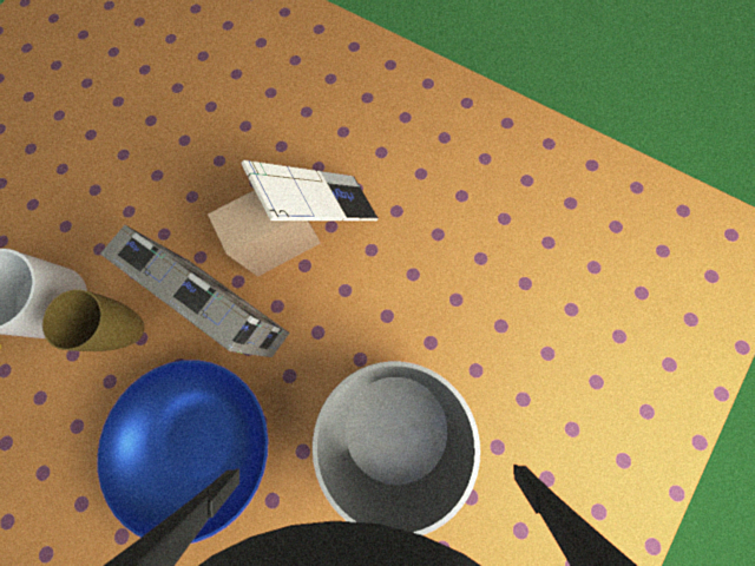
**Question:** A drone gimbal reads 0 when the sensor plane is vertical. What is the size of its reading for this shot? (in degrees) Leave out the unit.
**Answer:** 77

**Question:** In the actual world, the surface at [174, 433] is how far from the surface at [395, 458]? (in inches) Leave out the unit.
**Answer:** 9.8

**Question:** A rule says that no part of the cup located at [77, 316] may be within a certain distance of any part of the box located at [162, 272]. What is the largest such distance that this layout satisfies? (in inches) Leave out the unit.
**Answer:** 1.7

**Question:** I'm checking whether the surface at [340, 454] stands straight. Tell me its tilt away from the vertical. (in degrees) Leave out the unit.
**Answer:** 7

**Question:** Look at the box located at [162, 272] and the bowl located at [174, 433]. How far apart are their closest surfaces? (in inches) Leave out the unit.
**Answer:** 1.2

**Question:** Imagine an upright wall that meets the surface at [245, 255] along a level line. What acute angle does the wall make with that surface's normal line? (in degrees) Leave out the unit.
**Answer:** 90

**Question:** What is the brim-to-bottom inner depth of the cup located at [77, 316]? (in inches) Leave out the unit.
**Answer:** 3.2

